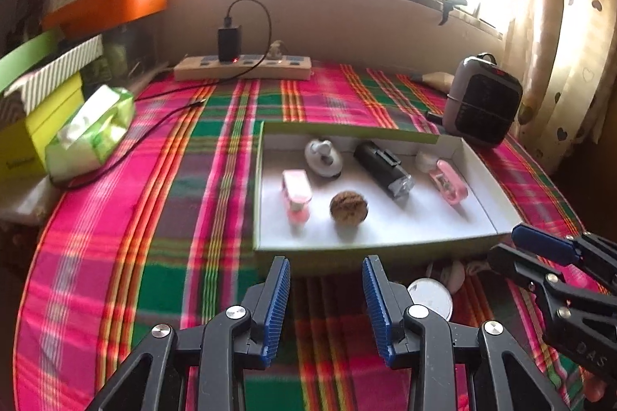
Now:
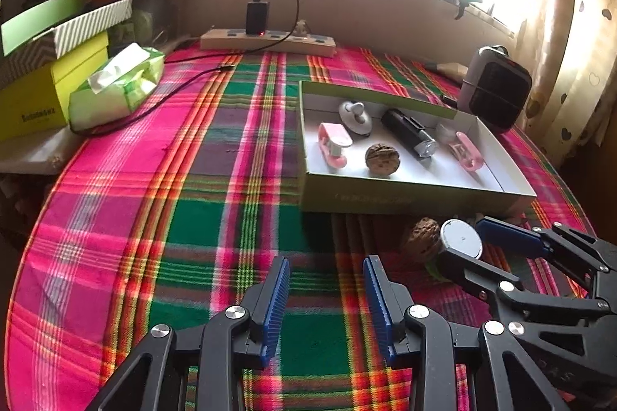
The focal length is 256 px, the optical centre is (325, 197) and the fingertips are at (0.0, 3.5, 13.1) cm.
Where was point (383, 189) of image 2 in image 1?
[340, 254]
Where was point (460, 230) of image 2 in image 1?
[428, 292]
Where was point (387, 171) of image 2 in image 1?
[353, 222]
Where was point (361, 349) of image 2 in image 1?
out of view
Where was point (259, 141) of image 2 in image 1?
[221, 195]
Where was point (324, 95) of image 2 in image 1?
[290, 134]
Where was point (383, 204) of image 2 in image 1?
[345, 266]
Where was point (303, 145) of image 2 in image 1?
[259, 206]
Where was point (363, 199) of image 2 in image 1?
[321, 263]
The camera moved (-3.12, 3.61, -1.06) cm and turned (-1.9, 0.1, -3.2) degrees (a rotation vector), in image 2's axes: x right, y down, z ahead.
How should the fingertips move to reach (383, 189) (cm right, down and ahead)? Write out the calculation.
Same point in image 1: (340, 254)
Lens distortion: small
Without the rotation = (340, 254) rotated by (1.9, -0.1, 3.2) degrees = (337, 246)
Disparity in y = 246 - 189 = 57 px
Pixels from centre = 246 - 197 = 49 px
Depth = (focal length * move down - pixels from centre * move ahead) / disparity = (256 * 3.61 - 49 * (-1.06)) / 57 = (924.16 - (-51.94)) / 57 = 976.1 / 57 = 17.1 cm
Right of the camera = (x - centre x) * depth / focal length = (383 - 325) * 17.1 / 256 = 3.9 cm
Down from the camera = (y - centre y) * depth / focal length = (189 - 197) * 17.1 / 256 = -0.5 cm
From the fingertips = (right, down, depth) - fingertips = (3.9, -0.5, 17.1) - (0.0, 3.5, 13.1) = (3.9, -4.0, 4.0) cm
Would closing now pinch that exact spot? no
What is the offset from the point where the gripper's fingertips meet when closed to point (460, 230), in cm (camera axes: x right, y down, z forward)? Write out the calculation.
Same point in image 1: (428, 292)
Lens distortion: too large to triangulate
Depth ≈ 15.5 cm
Right of the camera ≈ 9.1 cm
Down from the camera ≈ 2.2 cm
From the fingertips = (right, down, depth) - fingertips = (9.1, 2.2, 15.5) - (0.0, 3.5, 13.1) = (9.1, -1.3, 2.4) cm
Would closing now pinch that exact spot? no
